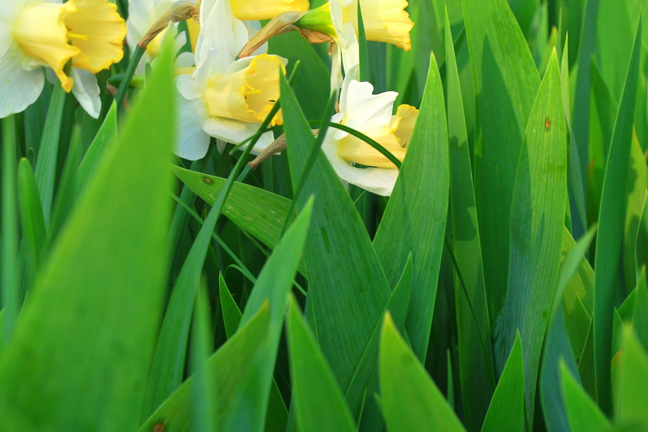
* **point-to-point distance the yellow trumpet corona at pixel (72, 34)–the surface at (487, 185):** 7.2 inches
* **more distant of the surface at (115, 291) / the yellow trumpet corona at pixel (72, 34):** The yellow trumpet corona at pixel (72, 34)
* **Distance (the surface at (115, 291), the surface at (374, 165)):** 6.4 inches
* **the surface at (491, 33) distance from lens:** 14.6 inches
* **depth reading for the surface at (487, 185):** 14.3 inches
